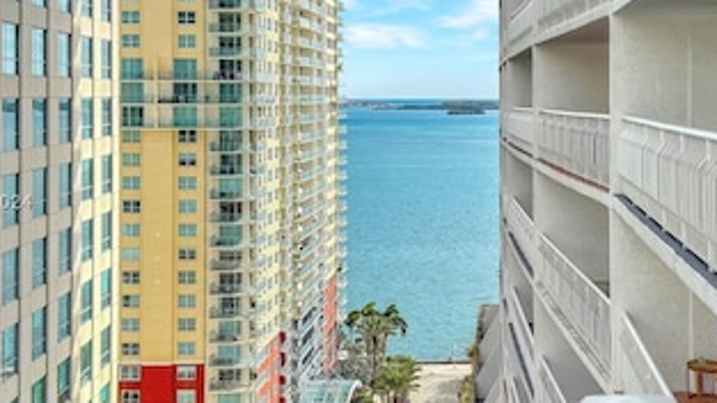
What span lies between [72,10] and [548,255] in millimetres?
20297

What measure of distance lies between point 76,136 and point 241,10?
1157 inches

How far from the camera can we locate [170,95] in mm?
58258

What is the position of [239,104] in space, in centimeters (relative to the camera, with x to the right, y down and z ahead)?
(-679, -563, 5880)

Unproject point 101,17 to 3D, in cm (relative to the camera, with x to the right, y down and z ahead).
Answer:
(-816, -593, 3316)

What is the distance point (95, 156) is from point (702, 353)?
25778mm

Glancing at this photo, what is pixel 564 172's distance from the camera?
1343cm

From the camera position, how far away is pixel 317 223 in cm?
7868

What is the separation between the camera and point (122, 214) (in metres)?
58.4

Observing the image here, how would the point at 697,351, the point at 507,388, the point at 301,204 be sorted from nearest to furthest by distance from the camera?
the point at 697,351
the point at 507,388
the point at 301,204

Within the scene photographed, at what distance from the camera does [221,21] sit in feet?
190

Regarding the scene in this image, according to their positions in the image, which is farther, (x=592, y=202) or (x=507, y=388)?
(x=507, y=388)

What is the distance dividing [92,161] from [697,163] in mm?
27876

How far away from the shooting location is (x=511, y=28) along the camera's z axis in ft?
72.3

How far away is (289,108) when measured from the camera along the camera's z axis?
6848 cm

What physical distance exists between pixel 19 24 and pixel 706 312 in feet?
69.6

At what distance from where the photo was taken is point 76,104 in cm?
3029

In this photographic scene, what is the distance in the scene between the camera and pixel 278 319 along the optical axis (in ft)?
214

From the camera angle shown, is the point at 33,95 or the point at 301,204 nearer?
the point at 33,95

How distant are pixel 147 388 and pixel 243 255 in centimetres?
899

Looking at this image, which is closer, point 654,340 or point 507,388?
point 654,340

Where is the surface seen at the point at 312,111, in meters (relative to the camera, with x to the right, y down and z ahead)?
(-3.36, -6.83, 76.08)

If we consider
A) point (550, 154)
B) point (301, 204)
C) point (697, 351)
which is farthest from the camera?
point (301, 204)
